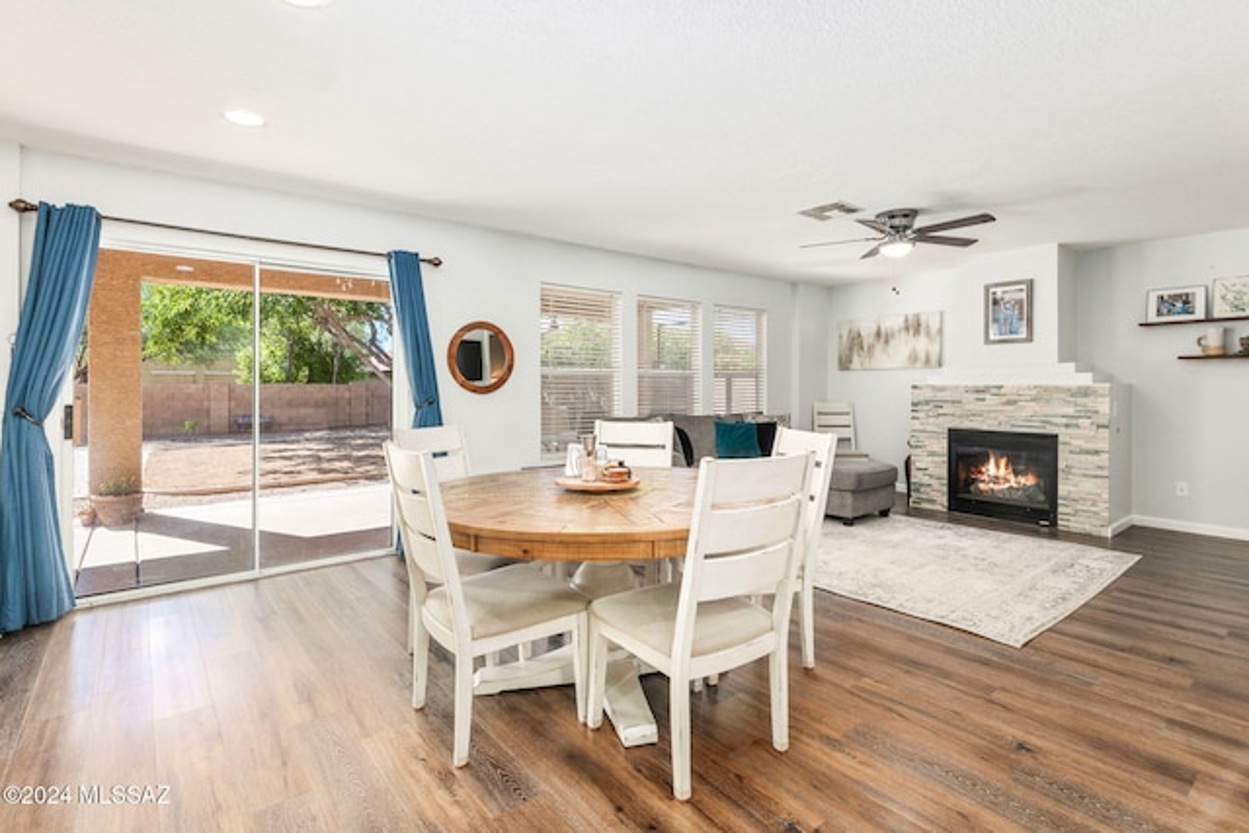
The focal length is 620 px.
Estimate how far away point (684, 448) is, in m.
5.598
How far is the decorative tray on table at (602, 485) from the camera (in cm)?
257.2
